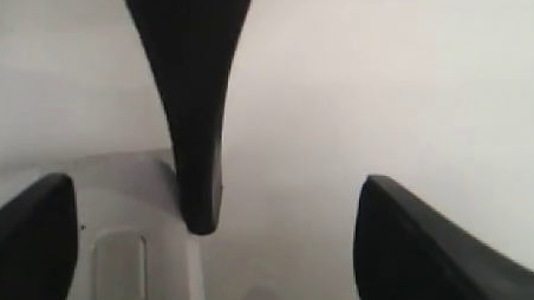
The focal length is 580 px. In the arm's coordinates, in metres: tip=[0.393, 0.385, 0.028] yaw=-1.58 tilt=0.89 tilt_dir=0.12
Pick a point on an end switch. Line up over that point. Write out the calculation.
End switch: pixel (121, 273)
Going straight down, the gripper lands at: (235, 289)
Error right in the picture ≈ -0.024 m
Error up in the picture ≈ -0.001 m
Picture right, in the arm's axes = (cos(yaw), sin(yaw)) = (cos(-1.58), sin(-1.58)) = (-0.009, -1.000)
Picture up, in the arm's axes = (-sin(yaw), cos(yaw)) = (1.000, -0.009)
Move = error right × picture right + error up × picture up = -0.024 × (-0.009, -1.000) + (-0.001) × (1.000, -0.009) = (-0.001, 0.024) m
Target = tip + move = (0.393, 0.385) + (-0.001, 0.024) = (0.392, 0.409) m
Distance to move = √((-0.001)² + 0.024²) = 0.024 m
Lined up before the move (within 0.02 m)? 0.024 ≥ 0.02, so no
